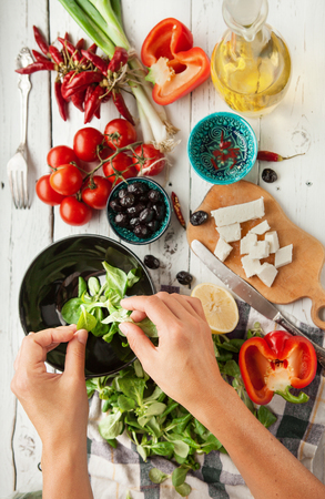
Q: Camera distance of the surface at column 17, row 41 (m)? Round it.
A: 0.72 m.
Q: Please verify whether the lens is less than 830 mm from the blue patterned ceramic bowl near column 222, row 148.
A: Yes.
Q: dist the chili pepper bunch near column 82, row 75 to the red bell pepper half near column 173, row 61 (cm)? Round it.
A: 11 cm.
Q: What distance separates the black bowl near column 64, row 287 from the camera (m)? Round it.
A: 0.67 m.
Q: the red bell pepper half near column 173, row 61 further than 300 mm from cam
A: Yes.
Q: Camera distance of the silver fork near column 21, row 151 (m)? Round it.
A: 0.71 m.
